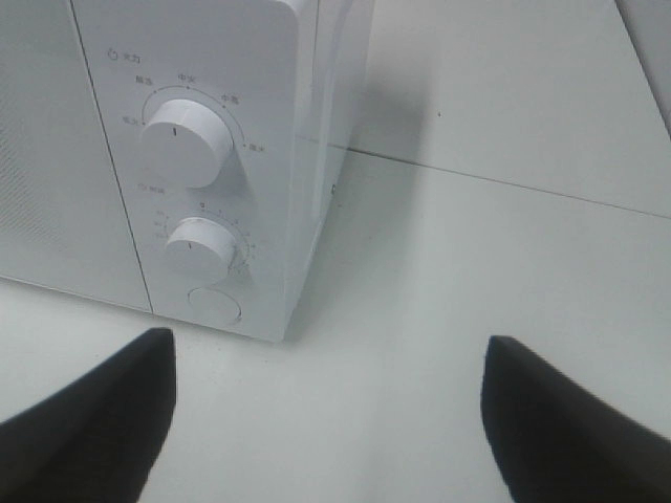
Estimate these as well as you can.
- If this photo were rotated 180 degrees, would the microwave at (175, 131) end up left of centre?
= no
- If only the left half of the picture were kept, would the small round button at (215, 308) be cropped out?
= no
